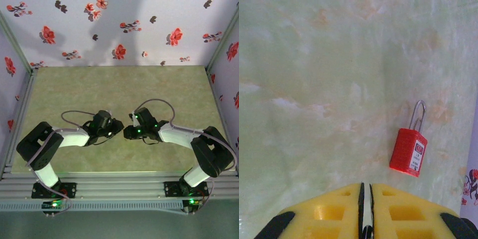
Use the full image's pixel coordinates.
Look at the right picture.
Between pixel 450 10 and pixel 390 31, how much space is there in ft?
0.62

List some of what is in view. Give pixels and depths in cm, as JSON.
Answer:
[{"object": "red padlock", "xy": [408, 151], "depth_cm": 20.0}]

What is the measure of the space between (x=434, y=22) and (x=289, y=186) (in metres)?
0.27

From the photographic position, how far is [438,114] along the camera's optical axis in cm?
30.8

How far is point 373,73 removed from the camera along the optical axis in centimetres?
16.9

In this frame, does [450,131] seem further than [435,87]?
Yes

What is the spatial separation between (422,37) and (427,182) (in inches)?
8.48

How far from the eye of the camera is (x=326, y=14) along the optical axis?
12.5 cm

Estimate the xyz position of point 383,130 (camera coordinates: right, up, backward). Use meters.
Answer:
(0.025, -0.010, -0.191)

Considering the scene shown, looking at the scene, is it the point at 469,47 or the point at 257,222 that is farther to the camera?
the point at 469,47

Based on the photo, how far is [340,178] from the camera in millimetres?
152

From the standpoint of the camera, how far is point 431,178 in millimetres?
319

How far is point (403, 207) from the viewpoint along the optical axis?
0.07m

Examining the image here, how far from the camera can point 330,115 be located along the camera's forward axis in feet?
0.45

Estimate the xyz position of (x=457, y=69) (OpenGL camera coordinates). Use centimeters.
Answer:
(18.6, 9.4, -36.2)

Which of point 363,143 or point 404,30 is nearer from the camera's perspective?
point 363,143

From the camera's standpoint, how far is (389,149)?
0.20 metres

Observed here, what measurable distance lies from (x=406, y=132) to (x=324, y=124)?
0.11 meters
